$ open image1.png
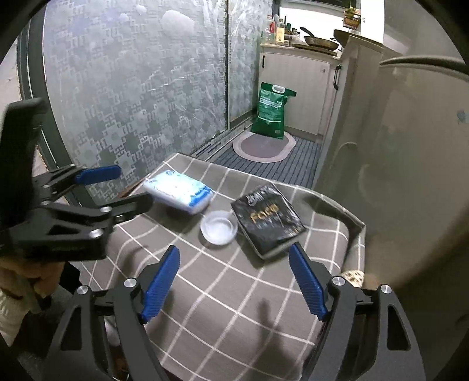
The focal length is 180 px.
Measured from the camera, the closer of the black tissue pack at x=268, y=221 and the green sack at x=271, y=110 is the black tissue pack.
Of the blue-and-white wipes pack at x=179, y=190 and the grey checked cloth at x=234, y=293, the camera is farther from the blue-and-white wipes pack.
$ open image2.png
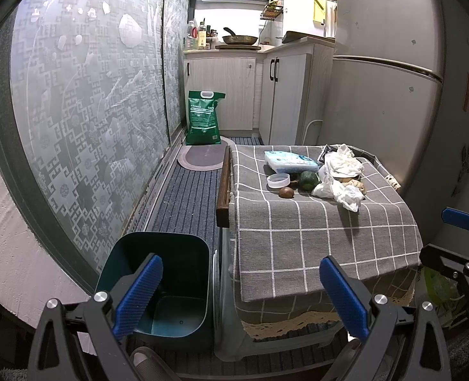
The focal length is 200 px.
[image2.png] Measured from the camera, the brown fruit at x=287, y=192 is 0.240 m away.
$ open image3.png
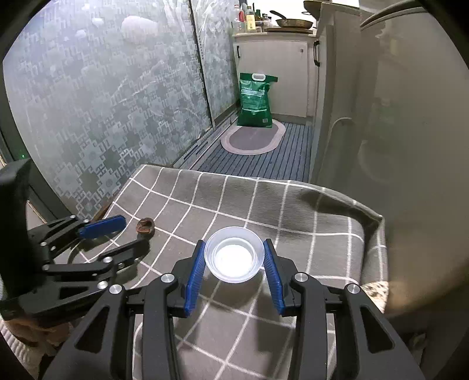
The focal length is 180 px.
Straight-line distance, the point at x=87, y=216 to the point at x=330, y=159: 0.767 m.
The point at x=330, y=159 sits 0.453 m from the camera.
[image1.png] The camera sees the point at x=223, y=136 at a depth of 1.099 m.
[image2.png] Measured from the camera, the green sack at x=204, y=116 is 1.364 m away.
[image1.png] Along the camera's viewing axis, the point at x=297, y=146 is 1.262 m out.
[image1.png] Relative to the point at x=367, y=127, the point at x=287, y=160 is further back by 0.791 m.
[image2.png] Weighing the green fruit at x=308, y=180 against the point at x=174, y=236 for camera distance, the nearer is the green fruit at x=308, y=180.
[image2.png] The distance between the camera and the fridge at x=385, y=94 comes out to 0.279 m.
